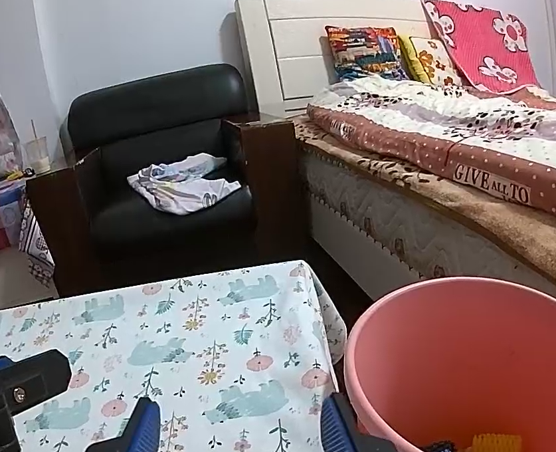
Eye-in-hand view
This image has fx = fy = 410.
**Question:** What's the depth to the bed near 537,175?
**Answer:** Around 53 centimetres.

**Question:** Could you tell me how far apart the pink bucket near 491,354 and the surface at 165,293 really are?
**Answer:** Around 35 centimetres.

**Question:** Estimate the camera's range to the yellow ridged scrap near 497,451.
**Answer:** Around 31 centimetres.

